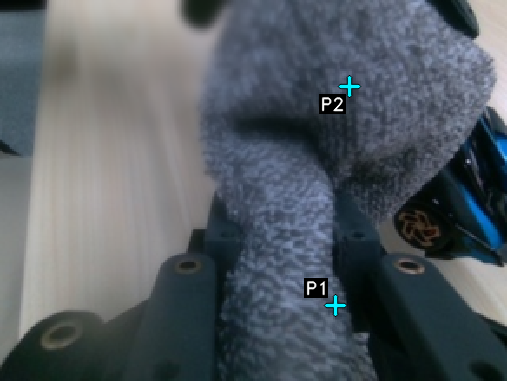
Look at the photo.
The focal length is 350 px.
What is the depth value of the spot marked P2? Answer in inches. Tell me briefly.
That's 3.3 in.
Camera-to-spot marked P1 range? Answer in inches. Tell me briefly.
It's roughly 2.9 in from the lens.
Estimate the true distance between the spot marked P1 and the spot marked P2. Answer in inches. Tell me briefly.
Roughly 2.0 in in a straight line.
